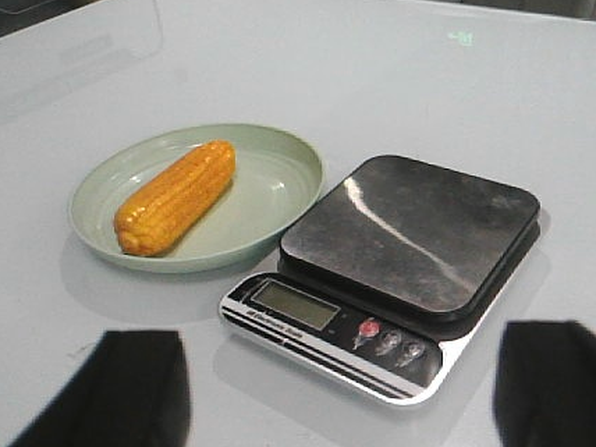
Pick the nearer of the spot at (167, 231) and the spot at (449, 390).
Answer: The spot at (449, 390)
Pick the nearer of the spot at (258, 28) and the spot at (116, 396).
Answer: The spot at (116, 396)
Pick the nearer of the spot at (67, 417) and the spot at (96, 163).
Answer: The spot at (67, 417)
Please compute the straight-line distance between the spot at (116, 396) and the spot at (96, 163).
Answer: 576 millimeters
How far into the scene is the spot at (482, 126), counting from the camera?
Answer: 631 millimeters
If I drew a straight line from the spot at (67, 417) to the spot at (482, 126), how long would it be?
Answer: 589 millimeters
